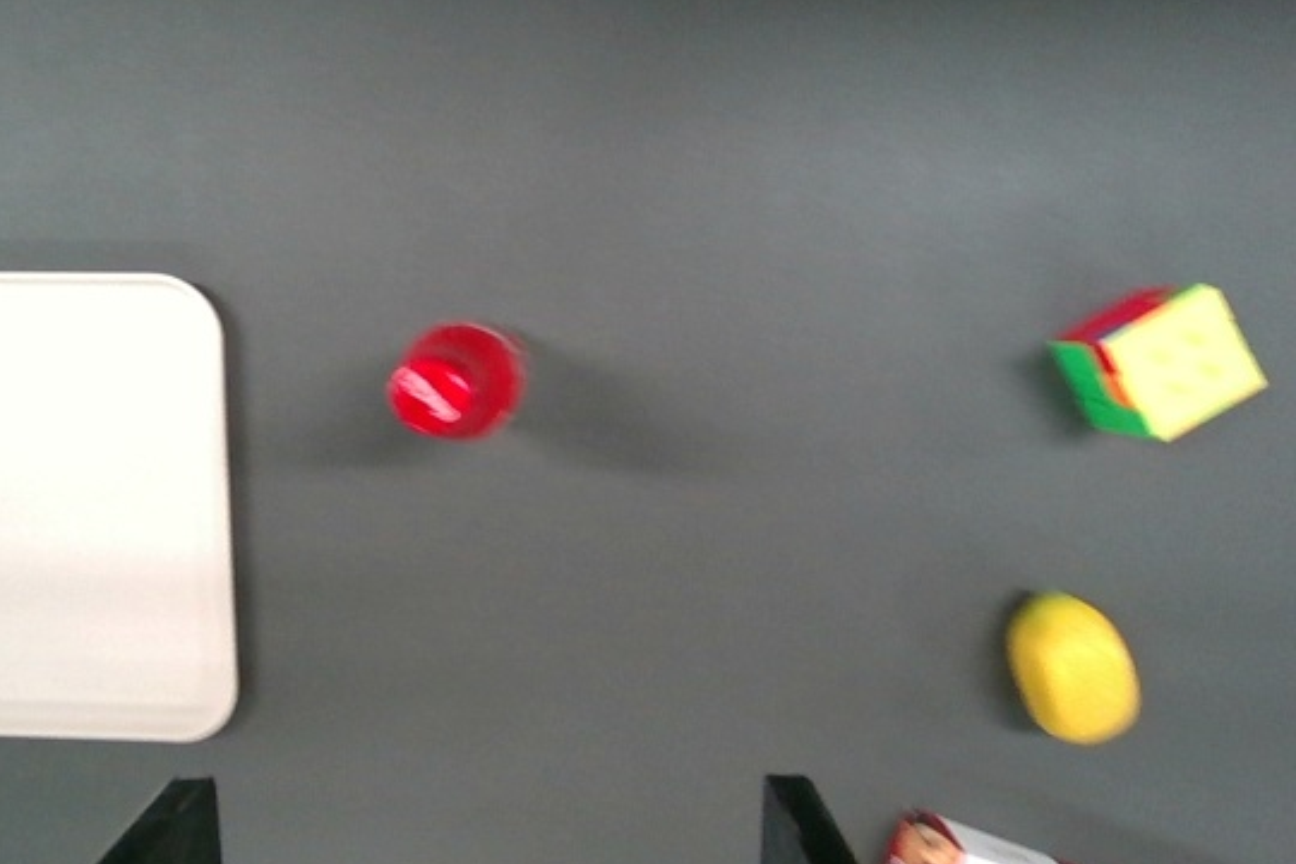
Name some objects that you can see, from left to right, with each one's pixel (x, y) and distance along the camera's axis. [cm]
red bottle: [459, 382], 33.1 cm
yellow lemon: [1074, 670], 47.9 cm
colorful puzzle cube: [1160, 363], 44.5 cm

